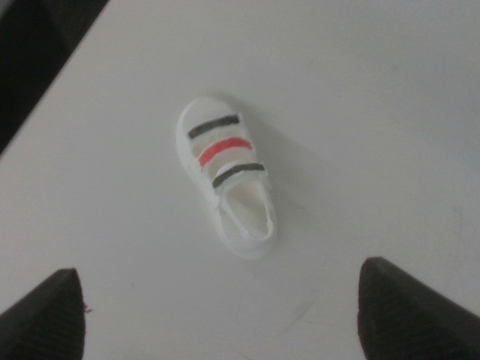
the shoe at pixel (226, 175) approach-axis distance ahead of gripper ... 7.7 in
